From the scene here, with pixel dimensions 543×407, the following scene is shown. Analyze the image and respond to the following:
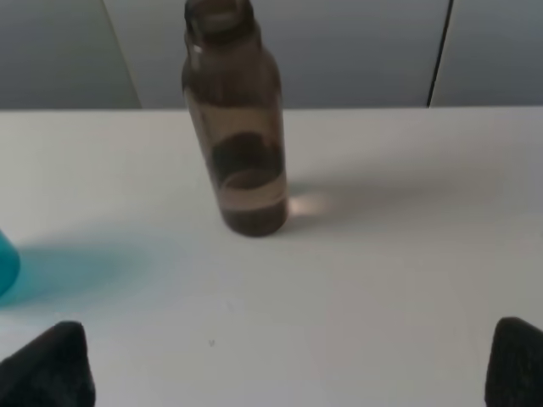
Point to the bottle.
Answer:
(237, 152)

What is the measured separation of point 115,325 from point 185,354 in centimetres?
6.4

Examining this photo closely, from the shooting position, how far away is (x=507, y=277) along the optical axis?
17.18 inches

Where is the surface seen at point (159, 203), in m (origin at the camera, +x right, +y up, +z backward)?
(-0.108, 0.001, -0.490)

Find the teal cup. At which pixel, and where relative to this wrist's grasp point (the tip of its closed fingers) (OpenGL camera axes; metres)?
(7, 264), offset (-0.222, -0.019, -0.310)

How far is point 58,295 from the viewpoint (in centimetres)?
43.9

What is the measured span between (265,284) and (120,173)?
191 mm

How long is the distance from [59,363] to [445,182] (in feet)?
1.454

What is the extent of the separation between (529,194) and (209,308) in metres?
0.313

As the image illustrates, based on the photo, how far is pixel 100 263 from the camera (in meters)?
0.455

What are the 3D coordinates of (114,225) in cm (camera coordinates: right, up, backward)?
(-14.6, -1.9, -47.7)

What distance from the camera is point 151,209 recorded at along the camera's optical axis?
487 millimetres

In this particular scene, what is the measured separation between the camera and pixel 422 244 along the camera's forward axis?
0.457 m

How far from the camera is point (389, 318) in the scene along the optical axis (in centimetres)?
41.7

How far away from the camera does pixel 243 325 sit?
1.368ft

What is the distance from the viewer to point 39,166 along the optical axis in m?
0.519
